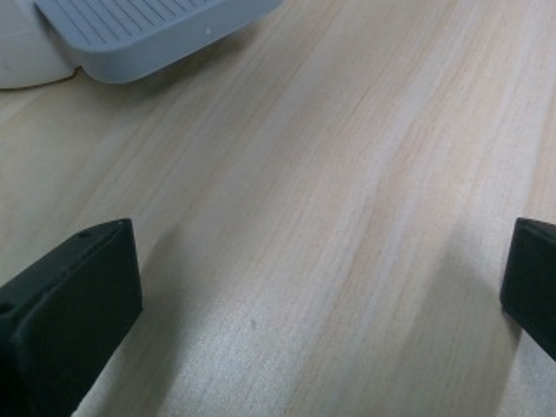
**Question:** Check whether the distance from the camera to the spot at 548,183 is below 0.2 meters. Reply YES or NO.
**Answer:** YES.

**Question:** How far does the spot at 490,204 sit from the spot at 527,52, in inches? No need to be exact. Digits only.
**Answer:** 3

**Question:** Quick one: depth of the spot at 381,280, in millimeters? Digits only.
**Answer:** 100

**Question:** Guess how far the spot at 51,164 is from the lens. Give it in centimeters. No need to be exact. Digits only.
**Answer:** 12

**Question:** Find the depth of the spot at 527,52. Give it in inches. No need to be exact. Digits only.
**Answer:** 6

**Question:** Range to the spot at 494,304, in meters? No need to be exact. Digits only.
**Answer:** 0.10

